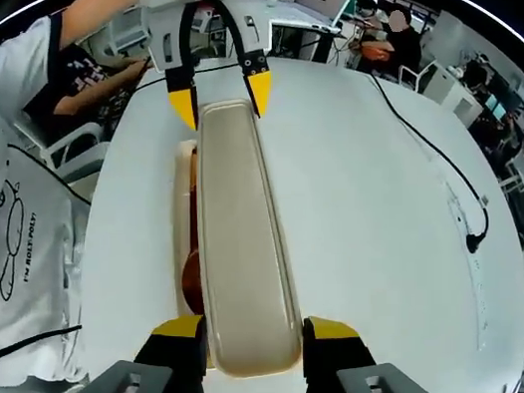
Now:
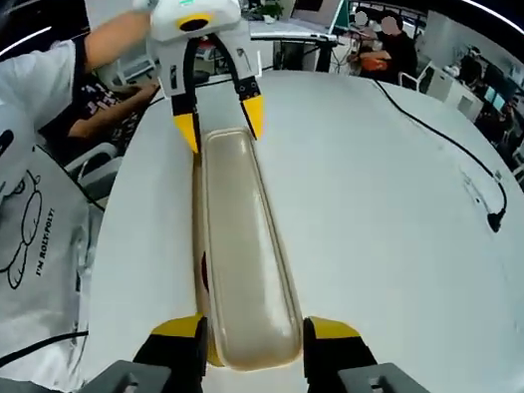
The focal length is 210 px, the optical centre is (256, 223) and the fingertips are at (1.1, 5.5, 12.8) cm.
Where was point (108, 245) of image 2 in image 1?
[96, 246]
